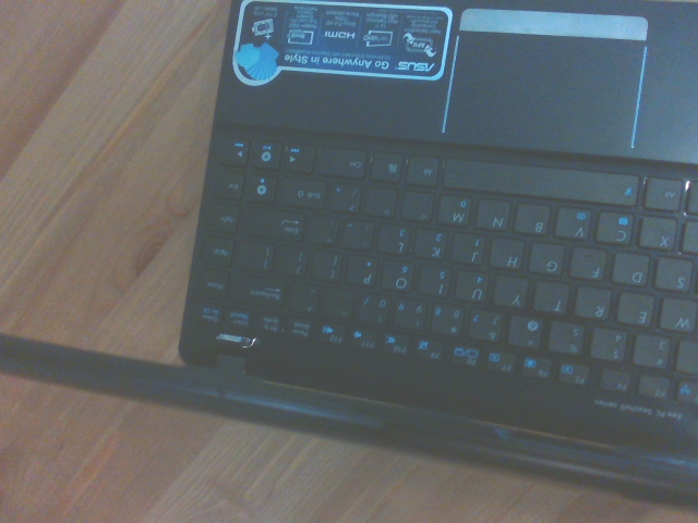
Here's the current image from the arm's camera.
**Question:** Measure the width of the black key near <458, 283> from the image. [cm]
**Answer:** 1.4 centimetres

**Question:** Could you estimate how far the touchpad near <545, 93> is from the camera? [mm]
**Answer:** 322 millimetres

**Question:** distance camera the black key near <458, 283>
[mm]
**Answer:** 325 millimetres

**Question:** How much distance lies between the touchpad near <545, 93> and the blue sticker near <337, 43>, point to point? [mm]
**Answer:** 108 millimetres

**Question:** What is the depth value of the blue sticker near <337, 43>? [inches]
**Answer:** 13.5 inches

